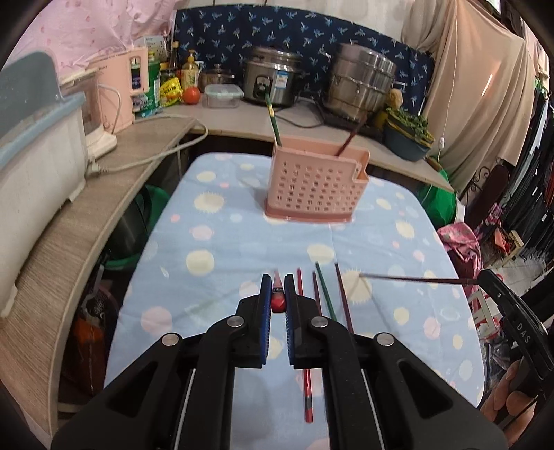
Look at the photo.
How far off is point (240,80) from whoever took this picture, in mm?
935 mm
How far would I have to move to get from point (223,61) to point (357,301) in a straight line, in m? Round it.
1.22 m
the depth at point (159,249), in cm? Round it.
31 cm
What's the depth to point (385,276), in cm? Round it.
35 cm
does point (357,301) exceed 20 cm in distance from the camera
yes
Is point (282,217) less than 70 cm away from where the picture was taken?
yes
